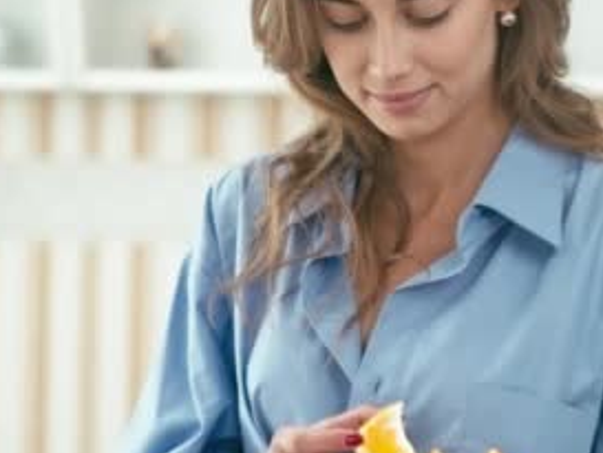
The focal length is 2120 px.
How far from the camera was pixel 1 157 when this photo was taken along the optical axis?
11.8ft

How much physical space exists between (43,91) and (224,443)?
1.84 meters

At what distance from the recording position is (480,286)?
5.57 feet

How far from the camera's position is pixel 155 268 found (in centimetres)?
358

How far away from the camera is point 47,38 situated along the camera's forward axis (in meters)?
3.50

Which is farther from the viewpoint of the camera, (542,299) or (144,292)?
(144,292)

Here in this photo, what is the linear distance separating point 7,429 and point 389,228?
195 centimetres

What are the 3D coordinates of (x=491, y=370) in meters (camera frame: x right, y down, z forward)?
(0.15, 0.11, 1.65)

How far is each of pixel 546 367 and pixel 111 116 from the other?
2.01 m

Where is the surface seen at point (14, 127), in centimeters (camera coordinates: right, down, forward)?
(-48, -17, 358)

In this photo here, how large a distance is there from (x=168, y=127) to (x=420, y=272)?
1.87 metres

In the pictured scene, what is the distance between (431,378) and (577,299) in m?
0.13

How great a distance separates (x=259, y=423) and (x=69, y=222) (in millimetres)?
1890

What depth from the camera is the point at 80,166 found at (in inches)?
141

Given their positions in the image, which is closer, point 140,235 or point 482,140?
point 482,140

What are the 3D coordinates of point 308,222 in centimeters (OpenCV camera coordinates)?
(1, 0, 177)

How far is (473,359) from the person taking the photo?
5.44 feet

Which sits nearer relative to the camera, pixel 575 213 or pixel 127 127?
pixel 575 213

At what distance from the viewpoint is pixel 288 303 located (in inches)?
68.6

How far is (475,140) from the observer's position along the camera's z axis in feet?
5.82

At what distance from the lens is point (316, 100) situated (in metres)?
1.76
